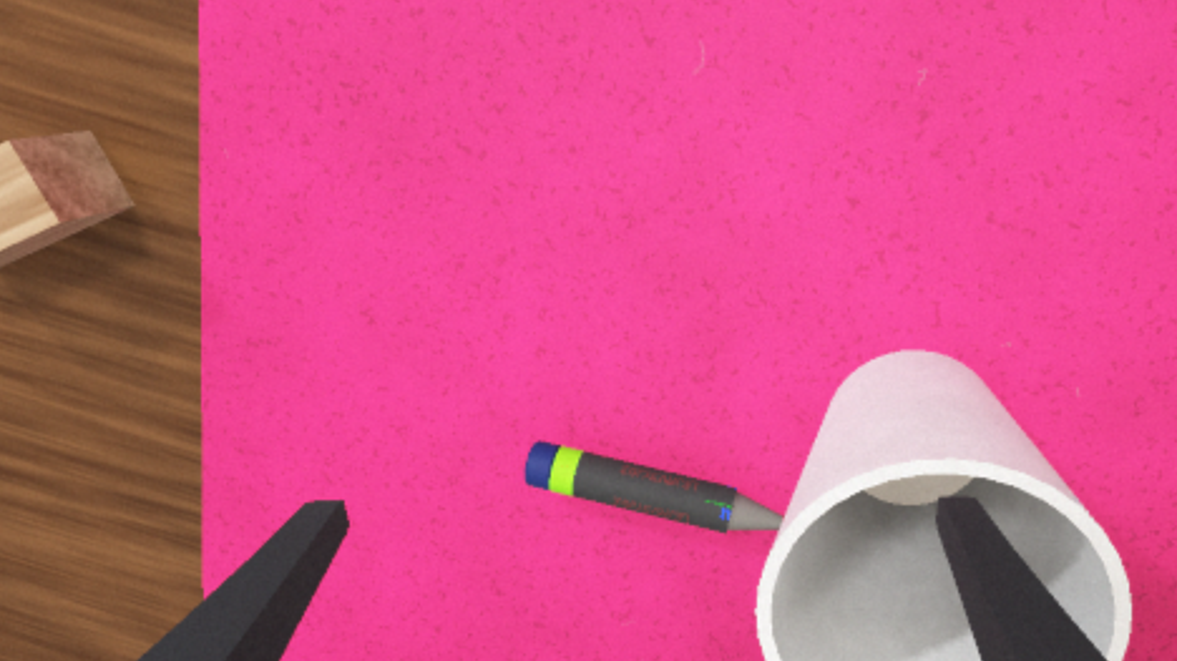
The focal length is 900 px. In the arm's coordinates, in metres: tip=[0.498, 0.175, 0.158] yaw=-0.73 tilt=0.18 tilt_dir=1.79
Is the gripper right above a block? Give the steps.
Block: at (8, 207)
Going straight down, the gripper lands at: (749, 274)
Gap right in the image ≈ -0.206 m
Gap up in the image ≈ 0.021 m
Image right, in the arm's axes = (cos(yaw), sin(yaw)) = (cos(-0.73), sin(-0.73)) = (0.745, -0.667)
Image up, in the arm's axes = (-sin(yaw), cos(yaw)) = (0.667, 0.745)
Move = gap right × image right + gap up × image up = -0.206 × (0.745, -0.667) + 0.021 × (0.667, 0.745) = (-0.139, 0.153) m
Goal = tip + move = (0.498, 0.175) + (-0.139, 0.153) = (0.359, 0.328) m
Length of the move = √((-0.139)² + 0.153²) = 0.207 m
Lined up (within 0.02 m)? 0.207 ≥ 0.02, so no
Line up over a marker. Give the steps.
Marker: at (645, 488)
Going straight down, the gripper lands at: (749, 274)
Gap right in the image ≈ -0.030 m
Gap up in the image ≈ -0.064 m
Image right, in the arm's axes = (cos(yaw), sin(yaw)) = (cos(-0.73), sin(-0.73)) = (0.745, -0.667)
Image up, in the arm's axes = (-sin(yaw), cos(yaw)) = (0.667, 0.745)
Move = gap right × image right + gap up × image up = -0.030 × (0.745, -0.667) + (-0.064) × (0.667, 0.745) = (-0.065, -0.028) m
Goal = tip + move = (0.498, 0.175) + (-0.065, -0.028) = (0.433, 0.147) m
Length of the move = √((-0.065)² + (-0.028)²) = 0.071 m
Lined up before the move (within 0.02 m)? 0.071 ≥ 0.02, so no
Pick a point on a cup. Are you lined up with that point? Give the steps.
Cup: at (886, 569)
Going straight down, the gripper lands at: (749, 274)
Gap right in the image ≈ 0.043 m
Gap up in the image ≈ -0.073 m
Image right, in the arm's axes = (cos(yaw), sin(yaw)) = (cos(-0.73), sin(-0.73)) = (0.745, -0.667)
Image up, in the arm's axes = (-sin(yaw), cos(yaw)) = (0.667, 0.745)
Move = gap right × image right + gap up × image up = 0.043 × (0.745, -0.667) + (-0.073) × (0.667, 0.745) = (-0.017, -0.083) m
Goal = tip + move = (0.498, 0.175) + (-0.017, -0.083) = (0.481, 0.092) m
Length of the move = √((-0.017)² + (-0.083)²) = 0.085 m
Lined up (within 0.02 m)? 0.085 ≥ 0.02, so no
